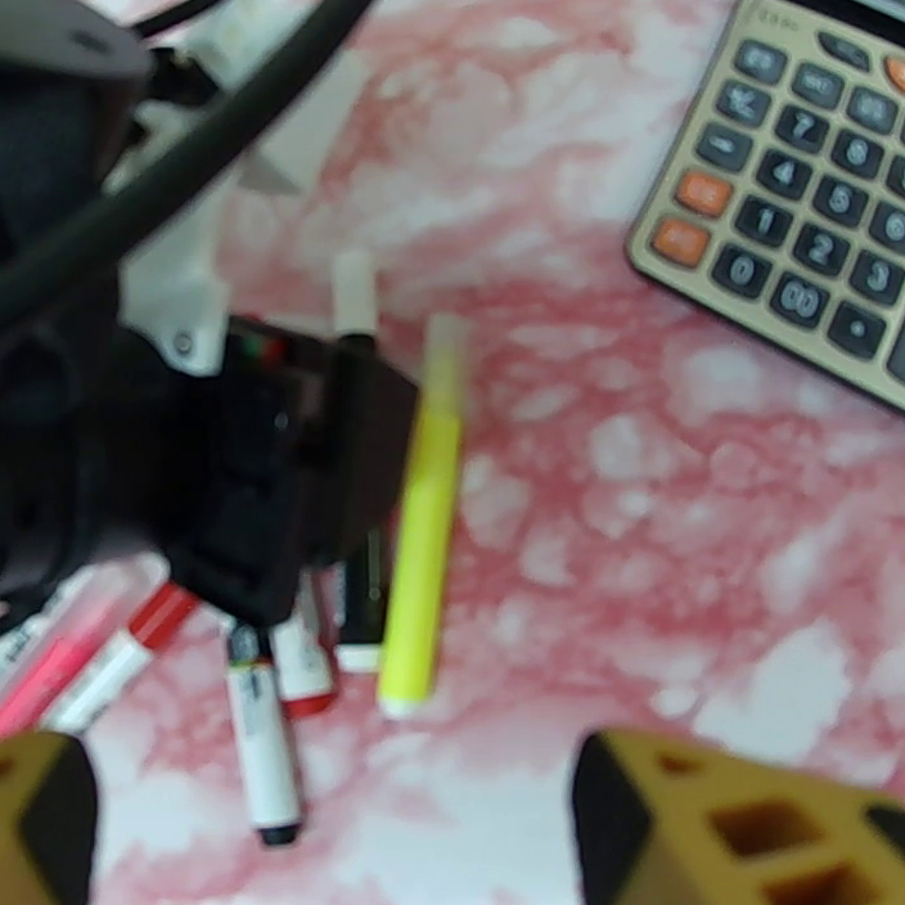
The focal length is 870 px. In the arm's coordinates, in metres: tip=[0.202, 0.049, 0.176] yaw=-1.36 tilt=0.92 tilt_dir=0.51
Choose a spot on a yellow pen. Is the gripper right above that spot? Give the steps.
Yellow pen: pixel (412, 680)
Going straight down, the gripper lands at: (554, 718)
Offset right in the picture ~ -0.042 m
Offset up in the picture ~ 0.015 m
Picture right, in the arm's axes = (cos(yaw), sin(yaw)) = (cos(-1.36), sin(-1.36)) = (0.209, -0.978)
Picture up, in the arm's axes = (-sin(yaw), cos(yaw)) = (0.978, 0.209)
Move = offset right * picture right + offset up * picture up = -0.042 * (0.209, -0.978) + 0.015 * (0.978, 0.209) = (0.006, 0.044) m
New position = tip + move = (0.202, 0.049) + (0.006, 0.044) = (0.208, 0.093) m
Distance to move = sqrt(0.006**2 + 0.044**2) = 0.044 m
Lined up (within 0.02 m)? 0.044 >= 0.02, so no
